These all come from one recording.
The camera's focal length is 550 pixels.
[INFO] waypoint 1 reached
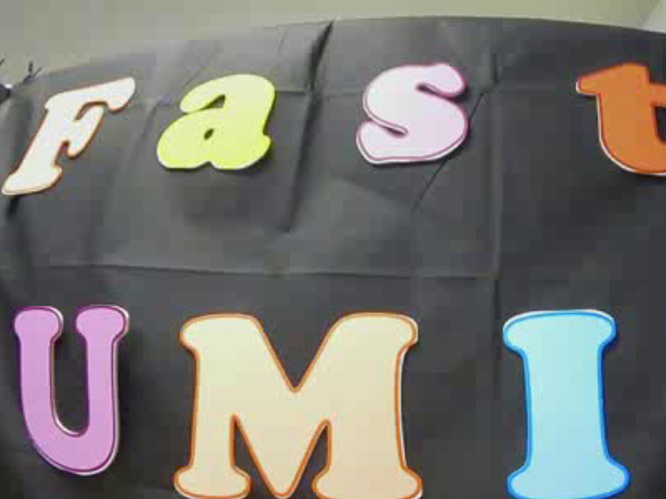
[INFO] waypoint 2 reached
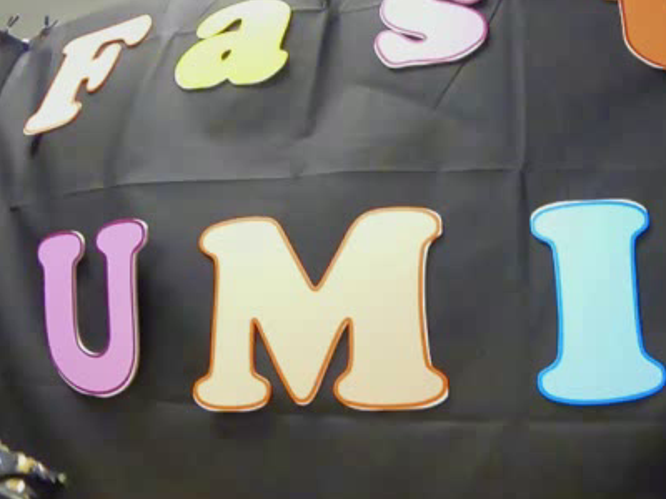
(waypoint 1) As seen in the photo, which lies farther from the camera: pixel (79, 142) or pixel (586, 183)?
Pixel (79, 142).
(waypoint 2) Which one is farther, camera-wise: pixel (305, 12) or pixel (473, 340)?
Pixel (305, 12).
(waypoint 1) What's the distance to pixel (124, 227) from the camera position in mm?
~923mm.
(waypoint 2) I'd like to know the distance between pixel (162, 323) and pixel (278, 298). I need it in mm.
~198mm.
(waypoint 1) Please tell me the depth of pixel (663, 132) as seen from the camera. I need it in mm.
~815mm.
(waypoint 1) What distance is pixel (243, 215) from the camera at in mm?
~888mm.
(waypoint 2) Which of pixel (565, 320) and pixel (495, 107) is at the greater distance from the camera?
Pixel (495, 107).
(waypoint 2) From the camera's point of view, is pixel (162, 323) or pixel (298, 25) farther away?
Pixel (298, 25).
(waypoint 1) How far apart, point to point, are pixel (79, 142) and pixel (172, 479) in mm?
~803mm.
